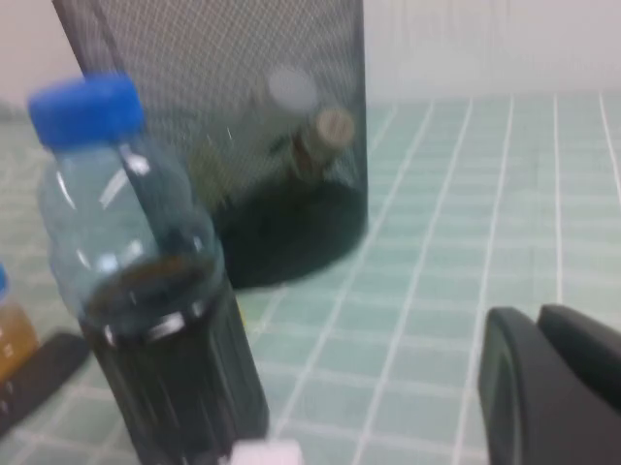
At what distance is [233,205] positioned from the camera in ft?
1.38

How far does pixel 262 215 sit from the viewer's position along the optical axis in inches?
16.73

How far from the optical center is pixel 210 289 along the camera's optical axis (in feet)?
0.82

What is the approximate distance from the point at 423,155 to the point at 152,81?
0.945 feet

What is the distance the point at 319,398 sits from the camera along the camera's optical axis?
0.34 m

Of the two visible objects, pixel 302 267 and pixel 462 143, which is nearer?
pixel 302 267

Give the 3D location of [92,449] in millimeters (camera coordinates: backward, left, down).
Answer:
(-333, 121, 115)

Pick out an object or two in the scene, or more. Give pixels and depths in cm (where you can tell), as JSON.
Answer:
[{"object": "white cap", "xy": [289, 87]}, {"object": "beige cap", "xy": [332, 127], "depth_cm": 40.9}]

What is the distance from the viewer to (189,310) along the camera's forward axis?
0.801 feet

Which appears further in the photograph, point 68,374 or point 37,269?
point 37,269

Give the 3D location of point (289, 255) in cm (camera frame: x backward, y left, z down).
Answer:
(-43.5, 1.4, 0.8)

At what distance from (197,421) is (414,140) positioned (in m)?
0.41

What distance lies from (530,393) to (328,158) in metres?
0.34

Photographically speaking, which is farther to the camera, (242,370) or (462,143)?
(462,143)

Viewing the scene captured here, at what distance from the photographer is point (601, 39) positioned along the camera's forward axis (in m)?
0.66

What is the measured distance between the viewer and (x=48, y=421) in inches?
14.04

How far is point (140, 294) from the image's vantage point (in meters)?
0.24

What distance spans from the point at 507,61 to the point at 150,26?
488mm
